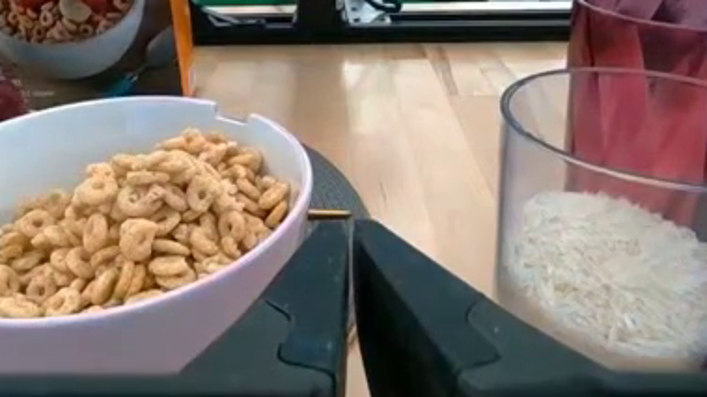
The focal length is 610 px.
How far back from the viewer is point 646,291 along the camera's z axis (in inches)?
7.51

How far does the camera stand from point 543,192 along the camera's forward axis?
0.19m

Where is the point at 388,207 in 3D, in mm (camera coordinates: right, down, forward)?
(22, 5, 412)

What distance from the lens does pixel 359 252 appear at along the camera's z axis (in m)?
0.10

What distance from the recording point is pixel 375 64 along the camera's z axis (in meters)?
0.65

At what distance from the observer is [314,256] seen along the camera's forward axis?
0.09 meters

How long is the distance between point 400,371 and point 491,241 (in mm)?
314

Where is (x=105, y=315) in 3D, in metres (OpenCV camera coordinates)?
(-0.076, 0.036, 0.180)

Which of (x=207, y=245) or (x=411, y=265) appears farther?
(x=207, y=245)

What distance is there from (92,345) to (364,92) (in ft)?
1.42

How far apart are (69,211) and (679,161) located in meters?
0.25

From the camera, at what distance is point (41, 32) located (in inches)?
19.41

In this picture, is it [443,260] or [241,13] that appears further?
[241,13]

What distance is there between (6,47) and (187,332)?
1.431 ft

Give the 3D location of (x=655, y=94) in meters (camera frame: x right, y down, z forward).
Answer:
(0.109, -0.039, 0.231)

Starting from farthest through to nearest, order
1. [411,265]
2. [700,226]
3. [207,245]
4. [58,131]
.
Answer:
[58,131] > [207,245] > [700,226] > [411,265]

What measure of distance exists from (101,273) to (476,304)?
20.8cm

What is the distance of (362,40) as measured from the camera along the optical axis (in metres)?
0.72

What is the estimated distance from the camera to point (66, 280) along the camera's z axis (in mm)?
250

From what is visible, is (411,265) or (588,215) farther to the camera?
(588,215)

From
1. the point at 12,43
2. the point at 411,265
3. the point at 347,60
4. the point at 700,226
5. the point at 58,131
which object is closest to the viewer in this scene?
the point at 411,265

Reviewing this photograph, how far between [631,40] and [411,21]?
524 mm

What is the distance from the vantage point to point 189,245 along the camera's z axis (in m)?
0.25
